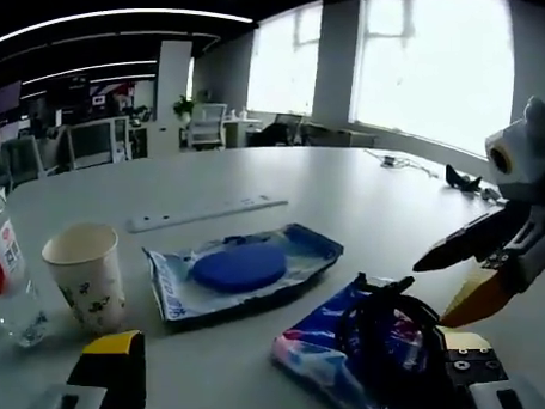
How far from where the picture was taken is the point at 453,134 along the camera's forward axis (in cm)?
174.3

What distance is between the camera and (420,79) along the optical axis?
1.900 m

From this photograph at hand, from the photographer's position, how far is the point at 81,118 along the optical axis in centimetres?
225.3

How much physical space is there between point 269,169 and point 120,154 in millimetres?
1925

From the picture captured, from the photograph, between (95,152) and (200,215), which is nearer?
(200,215)

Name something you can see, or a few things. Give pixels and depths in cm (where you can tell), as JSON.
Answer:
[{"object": "round white table", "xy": [350, 189], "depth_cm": 62.2}, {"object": "long white strip", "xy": [207, 212], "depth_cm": 42.2}, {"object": "clear wrapper", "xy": [240, 267]}, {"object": "black coiled cable", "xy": [386, 333]}, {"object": "paper cup", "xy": [87, 276], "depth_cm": 14.2}]

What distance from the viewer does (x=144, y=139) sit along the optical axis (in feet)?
8.606

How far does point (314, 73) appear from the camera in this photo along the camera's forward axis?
2.995m

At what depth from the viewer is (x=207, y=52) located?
16.992 feet

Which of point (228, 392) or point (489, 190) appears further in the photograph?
point (489, 190)

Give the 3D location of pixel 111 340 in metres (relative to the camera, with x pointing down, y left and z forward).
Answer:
(0.054, 0.067, 0.078)

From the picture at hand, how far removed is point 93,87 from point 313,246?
20.418 ft

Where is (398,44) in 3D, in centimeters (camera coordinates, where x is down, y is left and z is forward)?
(-166.4, -125.2, 197.9)

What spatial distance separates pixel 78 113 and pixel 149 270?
3.134 meters

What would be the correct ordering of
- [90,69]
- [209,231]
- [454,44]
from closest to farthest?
[209,231] → [454,44] → [90,69]

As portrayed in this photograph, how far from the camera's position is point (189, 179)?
0.591m

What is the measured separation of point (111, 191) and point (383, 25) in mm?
2922

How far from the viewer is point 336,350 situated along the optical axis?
151 millimetres
